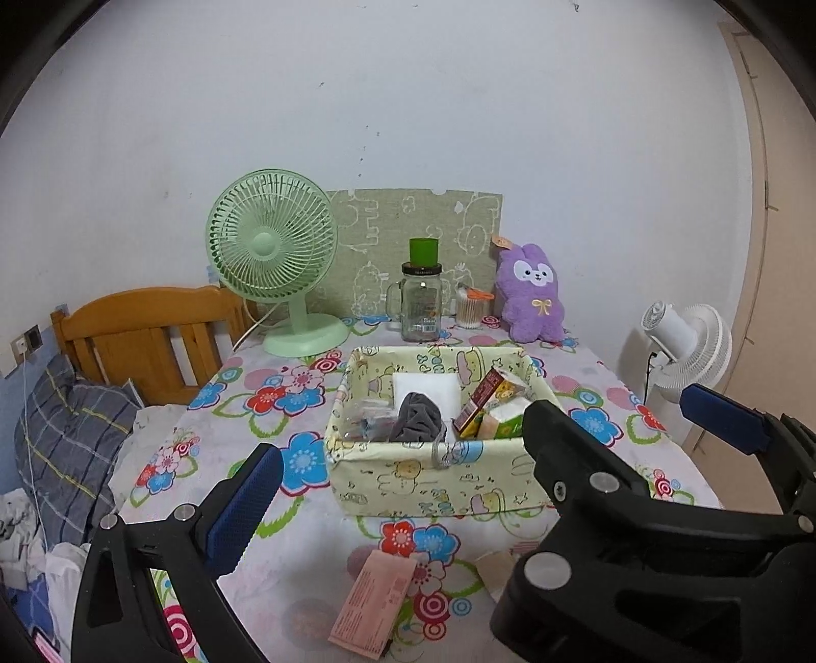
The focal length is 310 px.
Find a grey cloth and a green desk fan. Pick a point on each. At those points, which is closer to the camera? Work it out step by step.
Grey cloth: at (421, 417), depth ≈ 27.0 cm
Green desk fan: at (270, 226), depth ≈ 39.0 cm
Depths: 27.0 < 39.0
Answer: grey cloth
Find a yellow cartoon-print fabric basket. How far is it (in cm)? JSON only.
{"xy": [389, 480], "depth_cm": 22.4}
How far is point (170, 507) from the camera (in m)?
0.23
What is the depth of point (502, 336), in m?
0.61
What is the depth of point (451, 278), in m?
0.68
